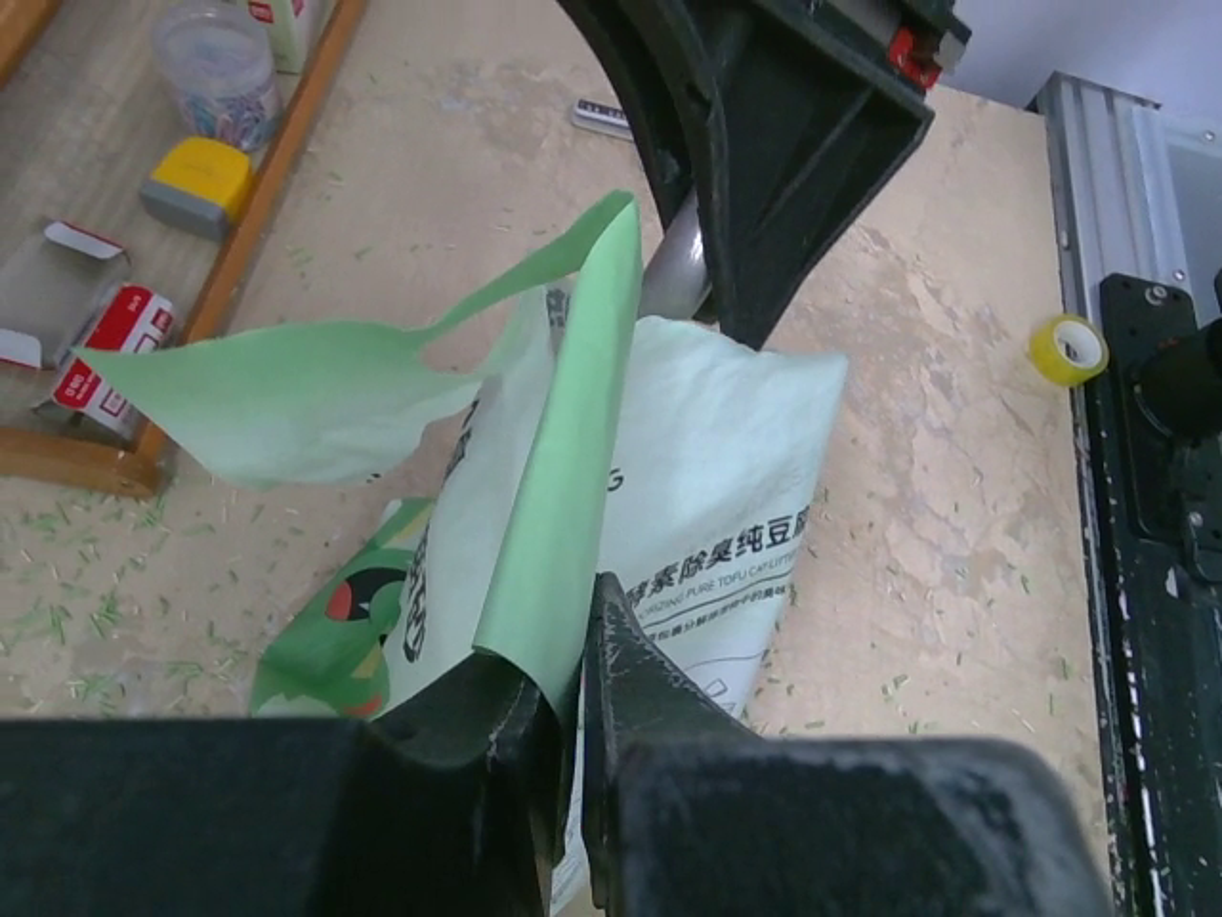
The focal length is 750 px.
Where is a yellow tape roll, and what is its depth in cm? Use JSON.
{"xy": [1066, 344], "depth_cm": 51.5}
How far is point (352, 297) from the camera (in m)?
0.426
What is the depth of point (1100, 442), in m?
0.488
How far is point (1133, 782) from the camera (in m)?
0.409
